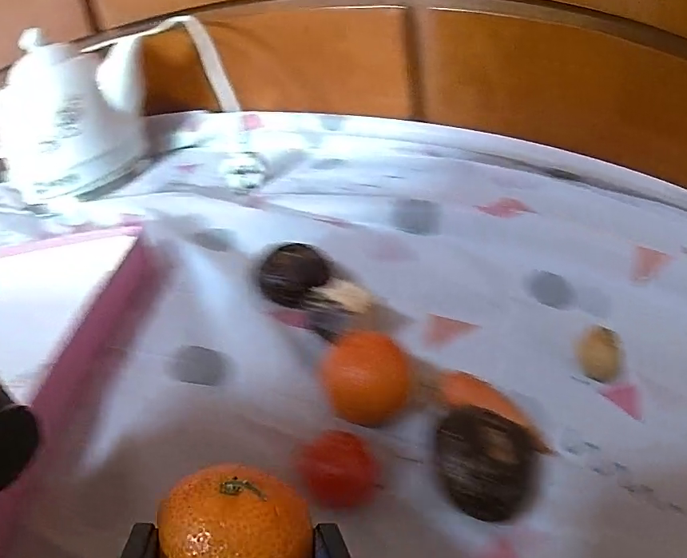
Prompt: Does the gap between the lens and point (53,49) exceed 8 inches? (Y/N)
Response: Y.

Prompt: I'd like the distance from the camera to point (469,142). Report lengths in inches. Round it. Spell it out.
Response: Seventeen inches.

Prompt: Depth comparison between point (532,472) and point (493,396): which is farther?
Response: Point (493,396).

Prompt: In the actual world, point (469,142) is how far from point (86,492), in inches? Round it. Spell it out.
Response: Sixteen inches.

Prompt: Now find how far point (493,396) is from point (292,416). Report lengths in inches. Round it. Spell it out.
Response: Three inches.

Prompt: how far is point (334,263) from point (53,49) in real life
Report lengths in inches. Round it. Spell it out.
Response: Fifteen inches.

